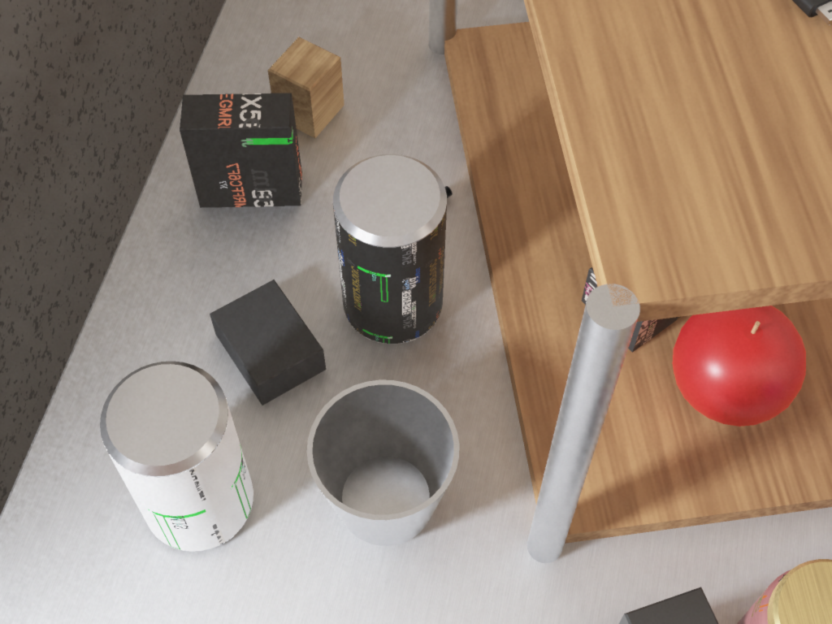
Operator: How far does the block @ (309, 84) lie from the point of view of this shot (m)?
Robot: approximately 0.81 m
Operator: If I'm looking through this camera, how far away is the box @ (268, 341) (m)?
Robot: approximately 0.74 m
Operator: So how far is the block @ (309, 84) from the box @ (268, 341) (m)?
Robot: approximately 0.19 m
Operator: Give the depth of the can @ (391, 247) relative to the camera. Measure in m.
Robot: approximately 0.67 m
Operator: If you measured straight from the spot at pixel (31, 529) to the spot at pixel (718, 321) with a ruler, what would you get (m)?
Robot: approximately 0.42 m
Operator: Please estimate how far the spot at pixel (394, 148) lies from the can @ (391, 247). Measure in m.
Robot: approximately 0.20 m
